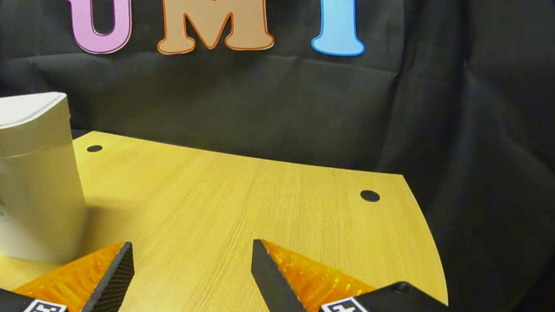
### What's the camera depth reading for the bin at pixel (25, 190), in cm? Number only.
22.5

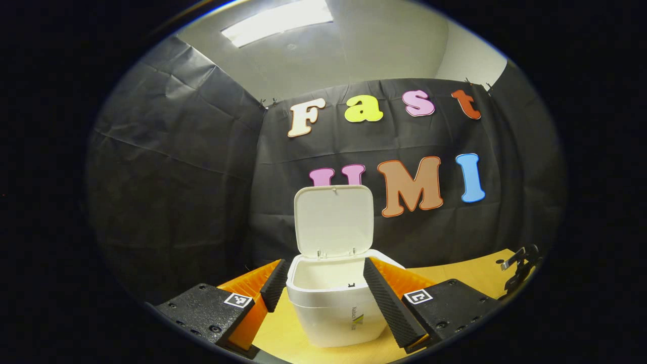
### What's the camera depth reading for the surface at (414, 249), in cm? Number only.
63.8

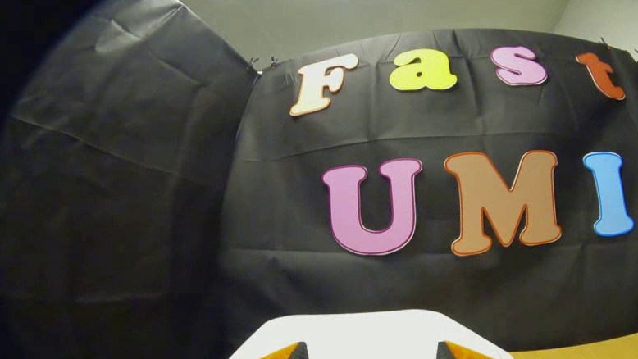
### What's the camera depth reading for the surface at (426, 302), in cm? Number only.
55.5

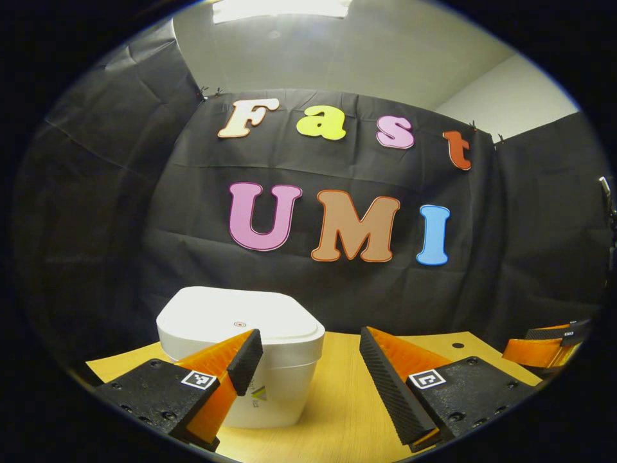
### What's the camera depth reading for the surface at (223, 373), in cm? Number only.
7.6

